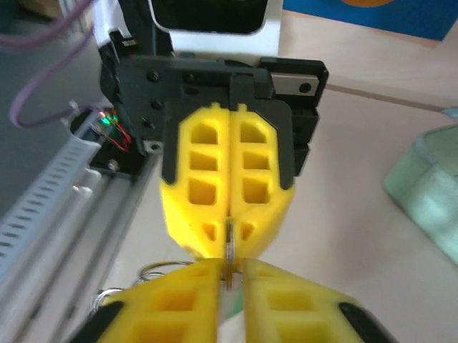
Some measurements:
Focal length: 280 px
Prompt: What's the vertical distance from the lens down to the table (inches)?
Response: 11.5

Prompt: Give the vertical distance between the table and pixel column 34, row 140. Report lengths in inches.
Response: 0.0

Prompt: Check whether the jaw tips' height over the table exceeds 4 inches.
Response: Yes.

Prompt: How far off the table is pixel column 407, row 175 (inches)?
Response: 1.8

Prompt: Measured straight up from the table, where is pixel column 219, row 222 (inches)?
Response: 8.3

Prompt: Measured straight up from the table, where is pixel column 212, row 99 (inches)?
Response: 8.8

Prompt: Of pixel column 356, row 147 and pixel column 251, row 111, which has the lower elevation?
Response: pixel column 356, row 147

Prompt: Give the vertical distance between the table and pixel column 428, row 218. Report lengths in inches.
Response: 0.9

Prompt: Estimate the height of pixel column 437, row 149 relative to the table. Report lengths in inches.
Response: 3.5

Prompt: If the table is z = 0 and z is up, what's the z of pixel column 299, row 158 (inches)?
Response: 7.3

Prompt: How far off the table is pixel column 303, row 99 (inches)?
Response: 8.5

